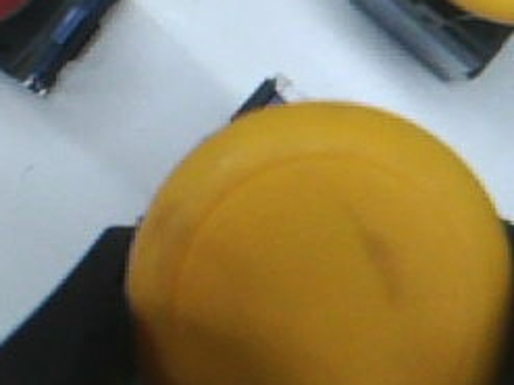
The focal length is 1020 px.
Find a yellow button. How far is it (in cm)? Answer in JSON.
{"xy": [319, 281], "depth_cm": 10.5}
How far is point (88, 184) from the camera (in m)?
0.223
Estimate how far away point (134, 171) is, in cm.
22.4
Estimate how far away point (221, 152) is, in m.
0.110
